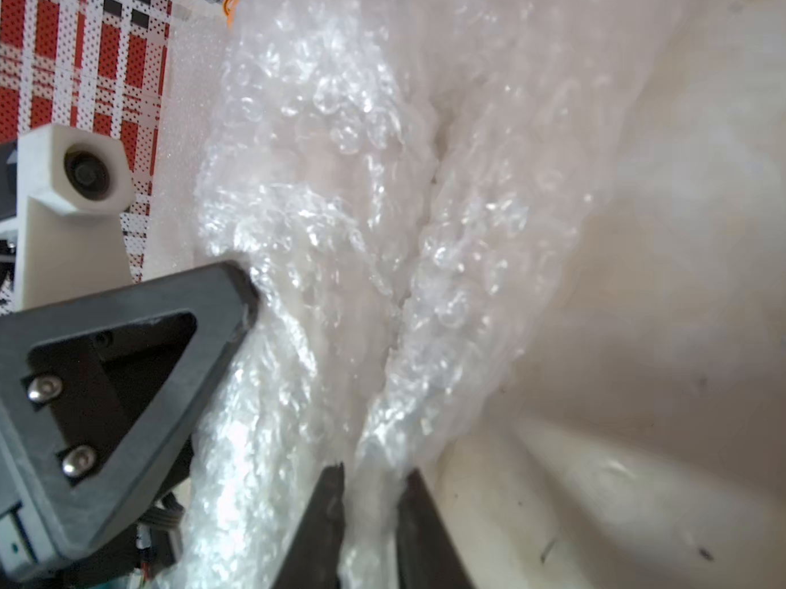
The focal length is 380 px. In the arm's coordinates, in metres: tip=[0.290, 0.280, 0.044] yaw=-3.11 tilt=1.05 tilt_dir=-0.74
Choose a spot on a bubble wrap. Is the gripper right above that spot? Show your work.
Bubble wrap: at (394, 95)
Spot straight below the gripper: (455, 472)
Gap right in the image ≈ 0.019 m (measured in the arm's xy plane; from this camera angle, the point appears left of the landing spot)
Gap up in the image ≈ 0.089 m
Image right, in the arm's axes = (cos(yaw), sin(yaw)) = (cos(-3.11), sin(-3.11)) = (-1.000, -0.032)
Image up, in the arm's axes = (-sin(yaw), cos(yaw)) = (0.032, -1.000)
Move = gap right · image right + gap up · image up = 0.019 · (-1.000, -0.032) + 0.089 · (0.032, -1.000) = (-0.016, -0.090) m
Target = tip + move = (0.290, 0.280) + (-0.016, -0.090) = (0.274, 0.190) m
Distance to move = √((-0.016)² + (-0.090)²) = 0.091 m
Lined up (within 0.02 m)? 0.091 ≥ 0.02, so no
